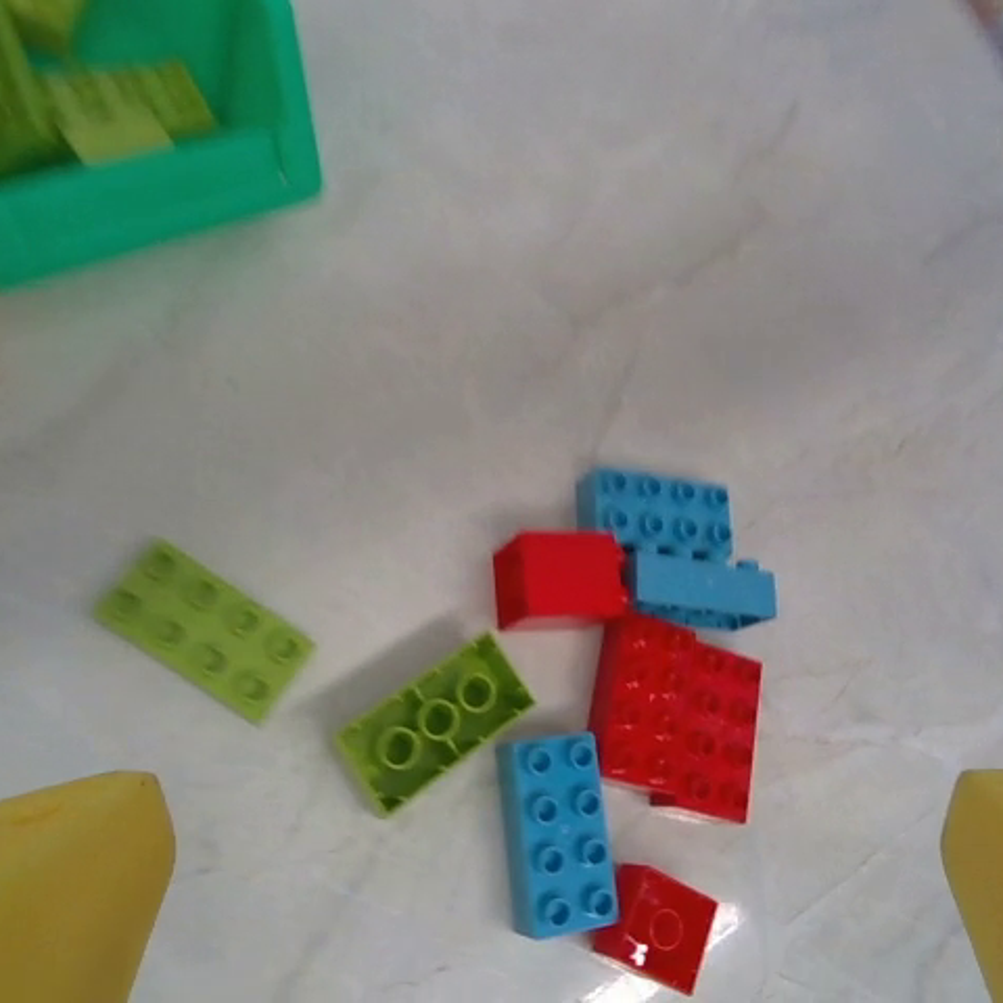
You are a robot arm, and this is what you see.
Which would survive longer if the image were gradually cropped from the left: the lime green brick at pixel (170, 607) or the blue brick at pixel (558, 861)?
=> the blue brick
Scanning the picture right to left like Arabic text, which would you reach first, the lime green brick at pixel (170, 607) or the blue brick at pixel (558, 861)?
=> the blue brick
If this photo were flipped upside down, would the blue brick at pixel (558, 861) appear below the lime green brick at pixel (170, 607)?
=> no
